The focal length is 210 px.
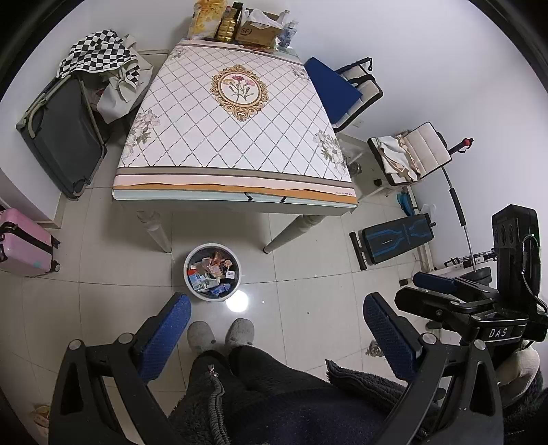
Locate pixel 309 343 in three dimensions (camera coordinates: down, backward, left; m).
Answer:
(0.677, -1.135, -0.204)

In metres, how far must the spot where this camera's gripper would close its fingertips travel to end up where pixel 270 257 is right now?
1.102

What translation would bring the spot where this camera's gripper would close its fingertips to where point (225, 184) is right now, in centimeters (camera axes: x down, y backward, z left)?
(-14.6, -34.0, 11.7)

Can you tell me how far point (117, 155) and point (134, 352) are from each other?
1527 millimetres

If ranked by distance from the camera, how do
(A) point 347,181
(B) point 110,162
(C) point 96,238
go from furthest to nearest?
(B) point 110,162, (C) point 96,238, (A) point 347,181

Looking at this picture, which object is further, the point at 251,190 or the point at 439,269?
the point at 439,269

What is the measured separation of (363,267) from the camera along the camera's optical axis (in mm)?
1449

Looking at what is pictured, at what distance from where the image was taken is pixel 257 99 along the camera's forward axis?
61.7cm

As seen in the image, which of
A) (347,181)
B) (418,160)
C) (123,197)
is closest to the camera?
(123,197)

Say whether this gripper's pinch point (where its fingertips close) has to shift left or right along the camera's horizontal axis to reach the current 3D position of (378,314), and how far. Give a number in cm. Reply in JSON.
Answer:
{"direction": "right", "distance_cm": 5.3}

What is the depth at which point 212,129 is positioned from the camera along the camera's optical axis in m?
0.510

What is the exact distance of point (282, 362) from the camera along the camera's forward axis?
104.2 centimetres

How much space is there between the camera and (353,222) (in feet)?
5.188

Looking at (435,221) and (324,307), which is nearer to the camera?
(324,307)

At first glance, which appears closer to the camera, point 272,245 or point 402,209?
point 272,245

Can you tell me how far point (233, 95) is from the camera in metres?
0.587

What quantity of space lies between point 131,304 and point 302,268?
3.346 ft

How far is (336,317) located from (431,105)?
2.079m

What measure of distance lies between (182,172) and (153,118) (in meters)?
0.219

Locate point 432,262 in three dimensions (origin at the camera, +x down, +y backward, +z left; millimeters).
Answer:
(311, -1732, -1653)

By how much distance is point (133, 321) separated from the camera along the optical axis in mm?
821

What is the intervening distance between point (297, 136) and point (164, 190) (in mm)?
432

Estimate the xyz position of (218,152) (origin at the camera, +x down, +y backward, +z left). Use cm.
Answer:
(-20.5, -49.3, 14.5)

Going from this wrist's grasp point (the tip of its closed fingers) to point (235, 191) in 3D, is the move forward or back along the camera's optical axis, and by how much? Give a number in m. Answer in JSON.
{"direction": "forward", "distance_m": 0.344}

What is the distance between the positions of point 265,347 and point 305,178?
931 mm

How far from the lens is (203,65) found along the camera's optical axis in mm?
600

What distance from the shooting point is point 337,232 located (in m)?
1.481
